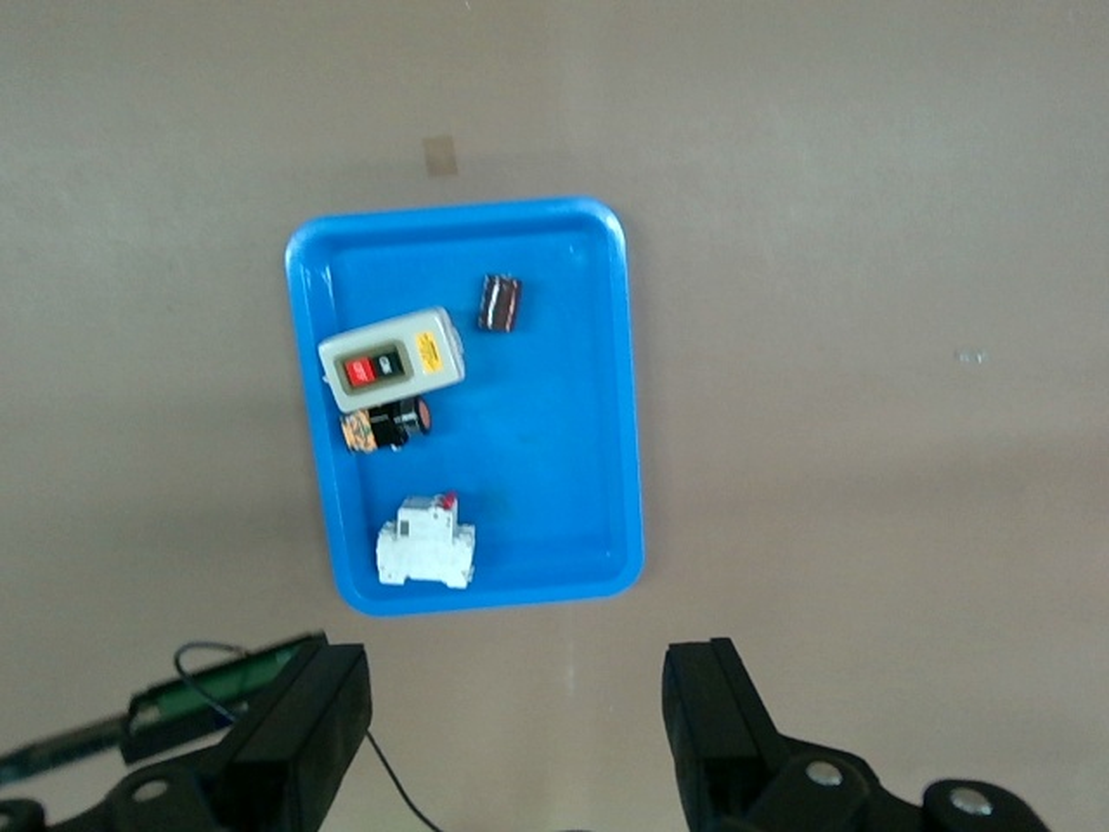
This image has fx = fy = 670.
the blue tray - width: 261 millimetres
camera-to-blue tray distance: 579 millimetres
